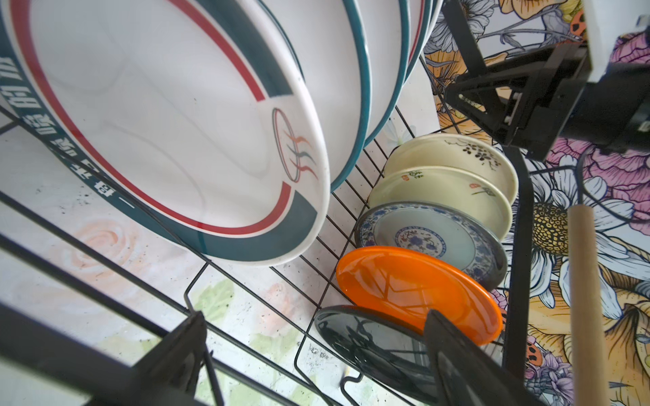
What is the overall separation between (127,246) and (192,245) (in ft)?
0.160

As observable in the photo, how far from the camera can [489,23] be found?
450 mm

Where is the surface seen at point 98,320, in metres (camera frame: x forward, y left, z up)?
(0.159, 0.152, -0.082)

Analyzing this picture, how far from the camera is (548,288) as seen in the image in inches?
18.64

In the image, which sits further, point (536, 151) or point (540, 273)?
point (540, 273)

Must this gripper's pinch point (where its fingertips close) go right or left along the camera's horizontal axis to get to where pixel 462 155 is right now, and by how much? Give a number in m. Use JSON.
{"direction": "right", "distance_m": 0.146}

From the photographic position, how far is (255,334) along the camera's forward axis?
0.720ft

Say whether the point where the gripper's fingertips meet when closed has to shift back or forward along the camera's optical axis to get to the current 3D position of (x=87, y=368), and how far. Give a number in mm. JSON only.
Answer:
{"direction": "back", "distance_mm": 37}

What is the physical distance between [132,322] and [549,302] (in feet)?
2.311

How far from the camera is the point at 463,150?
0.229 meters

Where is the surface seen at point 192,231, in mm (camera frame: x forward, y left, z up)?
(164, 89, -24)

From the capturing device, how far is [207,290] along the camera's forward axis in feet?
0.657

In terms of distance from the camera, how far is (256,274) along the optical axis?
227 mm

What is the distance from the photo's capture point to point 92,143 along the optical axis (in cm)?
12.9

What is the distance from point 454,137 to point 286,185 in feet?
0.681

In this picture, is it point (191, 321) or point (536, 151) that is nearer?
point (191, 321)

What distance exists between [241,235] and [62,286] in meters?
0.123

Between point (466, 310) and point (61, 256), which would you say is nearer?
point (61, 256)

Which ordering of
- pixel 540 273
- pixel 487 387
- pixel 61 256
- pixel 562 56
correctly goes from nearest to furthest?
1. pixel 487 387
2. pixel 61 256
3. pixel 562 56
4. pixel 540 273

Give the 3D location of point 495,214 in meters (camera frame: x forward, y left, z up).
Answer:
(0.224, -0.176, -0.017)

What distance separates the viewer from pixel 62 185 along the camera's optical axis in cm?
15.6

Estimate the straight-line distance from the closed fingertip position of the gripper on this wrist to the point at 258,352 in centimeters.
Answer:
16.4

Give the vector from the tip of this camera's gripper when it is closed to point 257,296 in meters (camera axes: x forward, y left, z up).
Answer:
(0.129, 0.058, -0.042)

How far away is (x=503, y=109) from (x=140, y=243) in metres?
0.345

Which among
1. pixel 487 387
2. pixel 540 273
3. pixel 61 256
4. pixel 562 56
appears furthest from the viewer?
pixel 540 273

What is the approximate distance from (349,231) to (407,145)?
4.87 inches

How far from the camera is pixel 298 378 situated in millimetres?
238
